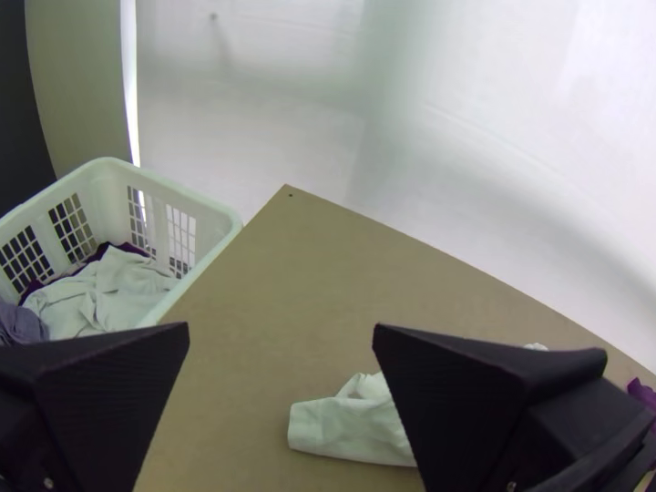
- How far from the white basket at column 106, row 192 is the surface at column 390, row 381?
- about 68.2 centimetres
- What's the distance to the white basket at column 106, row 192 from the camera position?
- about 54.2 centimetres
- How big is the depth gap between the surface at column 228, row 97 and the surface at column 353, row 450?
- about 26.4 centimetres
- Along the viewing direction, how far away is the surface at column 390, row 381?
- about 9.5 centimetres
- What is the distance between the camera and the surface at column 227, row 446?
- about 24.0 centimetres
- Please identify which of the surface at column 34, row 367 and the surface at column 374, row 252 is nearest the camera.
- the surface at column 34, row 367
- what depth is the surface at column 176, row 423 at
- about 24.1 centimetres
